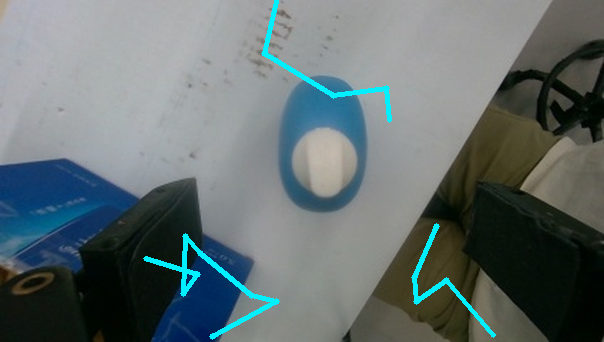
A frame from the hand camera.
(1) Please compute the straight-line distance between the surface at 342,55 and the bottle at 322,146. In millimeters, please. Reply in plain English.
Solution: My estimate is 213 mm.
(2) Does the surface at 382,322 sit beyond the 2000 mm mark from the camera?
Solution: nope
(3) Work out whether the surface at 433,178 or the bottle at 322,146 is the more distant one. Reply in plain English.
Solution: The surface at 433,178 is deeper.
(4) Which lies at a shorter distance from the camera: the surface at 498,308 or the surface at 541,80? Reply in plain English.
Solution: Looks like the surface at 498,308.
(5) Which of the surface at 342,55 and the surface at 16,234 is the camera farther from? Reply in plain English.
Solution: The surface at 342,55 sits farther back.
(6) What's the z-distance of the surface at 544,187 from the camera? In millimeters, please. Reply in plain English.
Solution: Its depth is about 421 mm.
